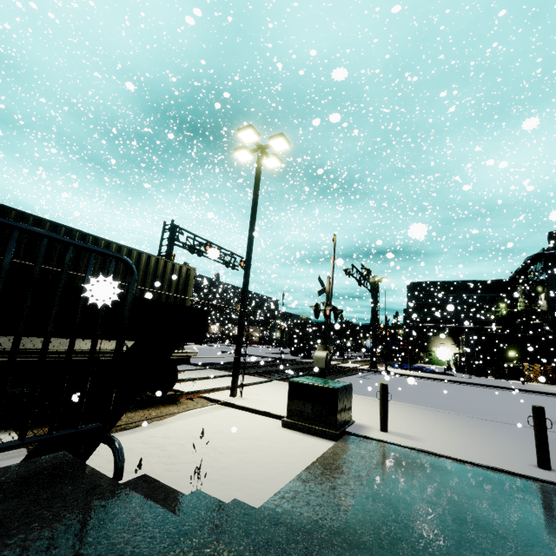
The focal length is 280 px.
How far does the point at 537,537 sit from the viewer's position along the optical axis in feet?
11.4

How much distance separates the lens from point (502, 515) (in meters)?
3.88

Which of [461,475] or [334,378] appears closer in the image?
[461,475]

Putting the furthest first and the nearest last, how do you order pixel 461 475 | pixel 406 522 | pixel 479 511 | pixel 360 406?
pixel 360 406
pixel 461 475
pixel 479 511
pixel 406 522

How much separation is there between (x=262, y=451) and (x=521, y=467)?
16.8 ft

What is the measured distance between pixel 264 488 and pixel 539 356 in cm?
3954

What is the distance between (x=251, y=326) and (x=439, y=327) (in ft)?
152

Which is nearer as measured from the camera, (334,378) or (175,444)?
(175,444)

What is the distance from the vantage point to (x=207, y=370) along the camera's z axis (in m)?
15.7

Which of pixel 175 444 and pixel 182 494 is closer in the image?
pixel 182 494

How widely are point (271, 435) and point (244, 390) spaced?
4553 mm

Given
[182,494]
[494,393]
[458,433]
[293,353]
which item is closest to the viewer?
[182,494]

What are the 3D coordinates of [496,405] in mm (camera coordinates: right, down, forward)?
(11120, 6477, 14148)

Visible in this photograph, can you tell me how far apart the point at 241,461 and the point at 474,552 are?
3439mm

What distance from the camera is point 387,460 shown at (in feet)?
17.9

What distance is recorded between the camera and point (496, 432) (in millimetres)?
7977

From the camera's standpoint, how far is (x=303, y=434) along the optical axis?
679cm

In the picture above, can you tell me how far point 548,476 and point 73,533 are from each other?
773 cm

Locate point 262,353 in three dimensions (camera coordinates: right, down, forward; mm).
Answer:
(-2066, 10213, 37781)

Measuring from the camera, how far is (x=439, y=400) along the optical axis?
45.8ft

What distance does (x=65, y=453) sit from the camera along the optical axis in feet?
4.42

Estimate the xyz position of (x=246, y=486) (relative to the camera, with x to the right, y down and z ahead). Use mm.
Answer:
(-477, 3144, 4184)

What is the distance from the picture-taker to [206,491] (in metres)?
3.99
